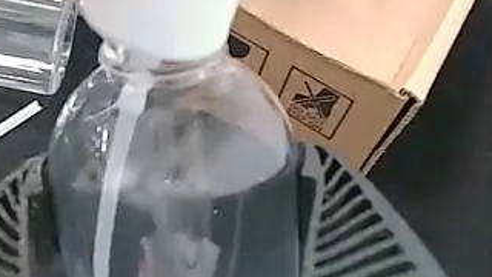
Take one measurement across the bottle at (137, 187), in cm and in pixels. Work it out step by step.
True size ≈ 4.2 cm
Edge pixels: (51, 190), (296, 184)
Apparent size = sqrt((296 - 51)^2 + (190 - 184)^2) = 245 px
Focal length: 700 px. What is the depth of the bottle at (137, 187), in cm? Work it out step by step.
Distance from the camera = focal length * true size / apparent size = 700 * 4.2 / 245 = 12.0 cm
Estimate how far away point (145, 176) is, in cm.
11.1
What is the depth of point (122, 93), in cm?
11.0
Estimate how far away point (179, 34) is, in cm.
10.1
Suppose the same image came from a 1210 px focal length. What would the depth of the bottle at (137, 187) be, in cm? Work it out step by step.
Distance from the camera = focal length * true size / apparent size = 1210 * 4.2 / 245 = 20.7 cm
